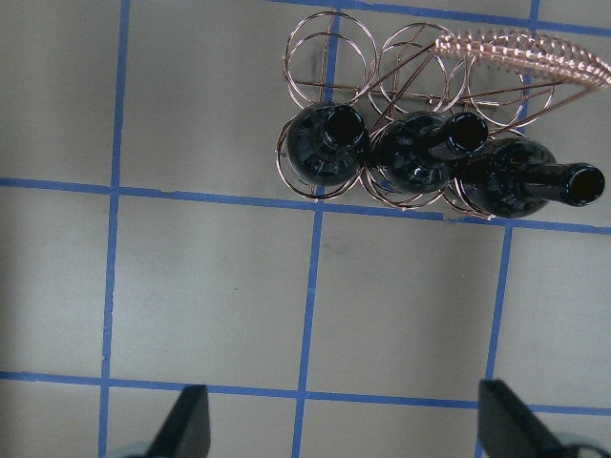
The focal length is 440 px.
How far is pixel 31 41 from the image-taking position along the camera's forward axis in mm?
504

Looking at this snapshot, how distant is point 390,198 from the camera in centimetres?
53.8

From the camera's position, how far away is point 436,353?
558 millimetres

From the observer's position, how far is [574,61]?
21.2 cm

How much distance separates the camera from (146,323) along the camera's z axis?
54.1 cm

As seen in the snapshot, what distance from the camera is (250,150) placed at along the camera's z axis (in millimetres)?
525

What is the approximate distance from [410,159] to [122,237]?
1.173 feet

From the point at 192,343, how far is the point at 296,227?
19.4cm

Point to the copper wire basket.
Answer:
[519, 49]

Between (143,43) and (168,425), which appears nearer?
(168,425)

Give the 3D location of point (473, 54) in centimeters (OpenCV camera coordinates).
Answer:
(7.9, -8.3, 21.4)

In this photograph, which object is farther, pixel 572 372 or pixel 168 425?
pixel 572 372

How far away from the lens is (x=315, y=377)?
555 millimetres

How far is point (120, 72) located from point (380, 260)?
380 millimetres

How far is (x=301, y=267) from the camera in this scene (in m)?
0.541

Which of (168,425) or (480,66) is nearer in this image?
(168,425)

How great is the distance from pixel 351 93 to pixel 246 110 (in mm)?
126

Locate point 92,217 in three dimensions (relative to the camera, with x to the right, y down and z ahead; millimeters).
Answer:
(-261, -11, 526)
